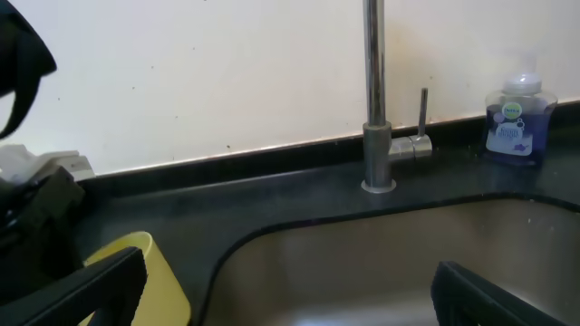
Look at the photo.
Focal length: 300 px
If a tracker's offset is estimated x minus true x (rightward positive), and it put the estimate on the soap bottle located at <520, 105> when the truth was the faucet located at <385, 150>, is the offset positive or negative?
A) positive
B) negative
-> A)
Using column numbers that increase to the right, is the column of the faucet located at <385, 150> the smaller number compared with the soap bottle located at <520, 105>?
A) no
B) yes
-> B)
